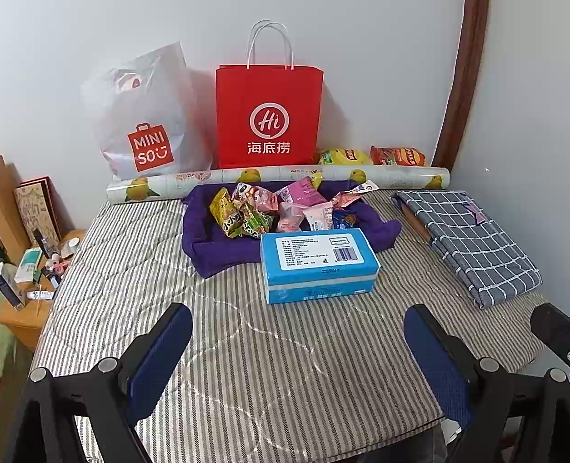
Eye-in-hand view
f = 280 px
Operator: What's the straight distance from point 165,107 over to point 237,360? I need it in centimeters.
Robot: 47.0 centimeters
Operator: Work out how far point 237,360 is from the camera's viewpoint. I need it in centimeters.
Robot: 30.3 centimeters
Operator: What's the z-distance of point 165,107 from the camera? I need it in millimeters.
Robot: 477 millimeters
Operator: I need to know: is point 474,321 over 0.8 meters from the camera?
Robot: no
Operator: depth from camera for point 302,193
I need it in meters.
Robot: 0.514 meters
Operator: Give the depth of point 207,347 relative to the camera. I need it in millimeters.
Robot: 312 millimeters
